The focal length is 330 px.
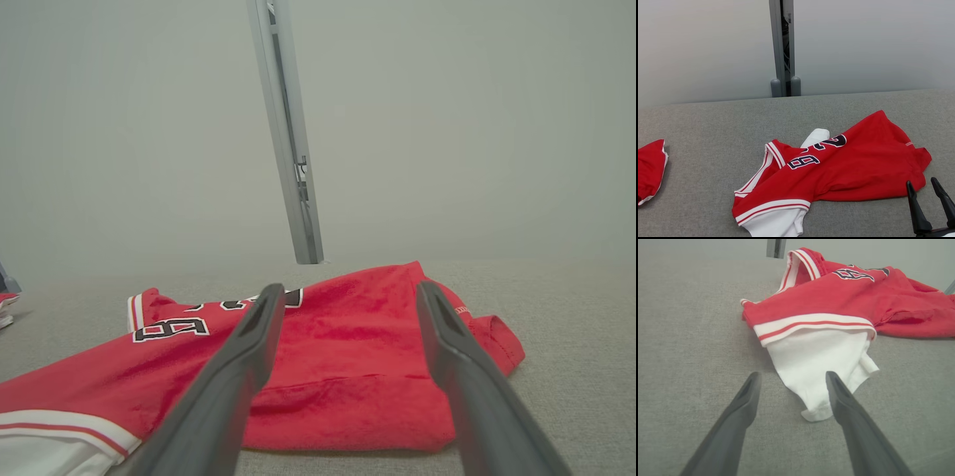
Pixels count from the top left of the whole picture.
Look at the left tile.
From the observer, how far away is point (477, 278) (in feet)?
1.318

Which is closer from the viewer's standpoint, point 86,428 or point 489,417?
point 489,417

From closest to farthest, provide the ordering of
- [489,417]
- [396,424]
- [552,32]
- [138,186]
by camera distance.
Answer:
[489,417] < [396,424] < [552,32] < [138,186]

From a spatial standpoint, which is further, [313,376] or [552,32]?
[552,32]

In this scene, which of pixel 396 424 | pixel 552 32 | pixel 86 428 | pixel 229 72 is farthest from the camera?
pixel 229 72

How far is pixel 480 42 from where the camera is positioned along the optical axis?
593 millimetres

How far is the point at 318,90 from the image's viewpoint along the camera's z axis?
69.3 centimetres

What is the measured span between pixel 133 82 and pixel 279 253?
48.8cm

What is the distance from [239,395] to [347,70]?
0.702 metres

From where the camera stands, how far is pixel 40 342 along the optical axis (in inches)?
15.49

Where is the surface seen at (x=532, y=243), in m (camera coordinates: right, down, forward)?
(0.476, 0.013, 0.689)

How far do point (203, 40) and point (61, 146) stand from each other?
461mm

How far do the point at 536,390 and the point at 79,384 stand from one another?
34.3 centimetres

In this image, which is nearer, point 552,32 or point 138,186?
point 552,32

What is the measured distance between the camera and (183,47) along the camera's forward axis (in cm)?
71.0

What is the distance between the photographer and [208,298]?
0.439 metres

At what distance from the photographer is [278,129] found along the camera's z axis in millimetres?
734

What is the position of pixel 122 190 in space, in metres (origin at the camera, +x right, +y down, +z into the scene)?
(-0.485, -0.118, 0.865)

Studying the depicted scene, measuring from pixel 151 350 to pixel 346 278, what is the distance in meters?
0.185

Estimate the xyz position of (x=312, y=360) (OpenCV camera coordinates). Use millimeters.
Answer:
(-5, 95, 248)

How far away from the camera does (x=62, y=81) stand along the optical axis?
31.25 inches

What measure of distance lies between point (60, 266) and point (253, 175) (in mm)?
692

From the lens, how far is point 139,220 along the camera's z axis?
88.7cm
